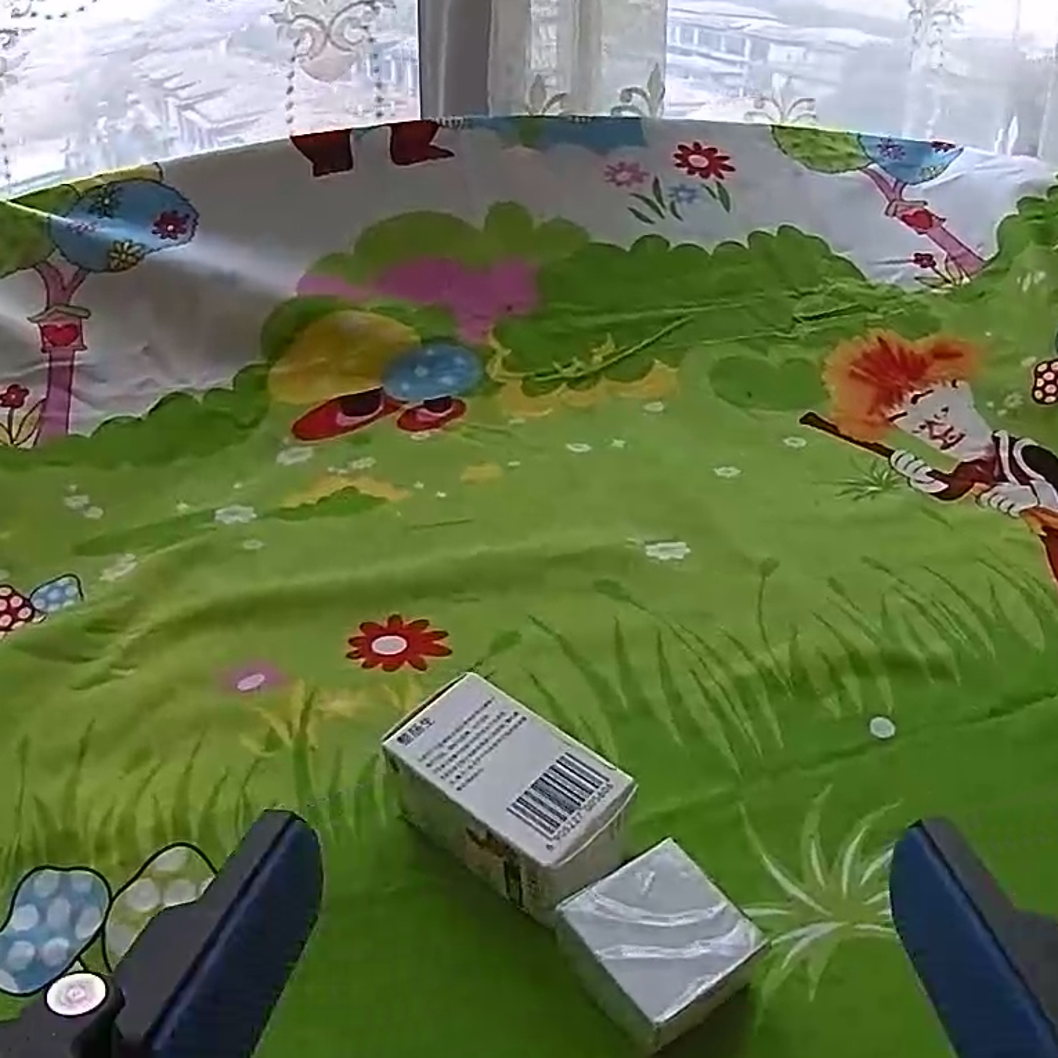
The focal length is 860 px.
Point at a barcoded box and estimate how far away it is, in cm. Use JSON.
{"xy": [497, 784], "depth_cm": 23.6}
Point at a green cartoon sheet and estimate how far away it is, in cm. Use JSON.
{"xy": [866, 486], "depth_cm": 42.5}
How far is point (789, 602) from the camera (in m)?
0.353
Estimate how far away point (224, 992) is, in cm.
8.2
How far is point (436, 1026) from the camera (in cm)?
21.8
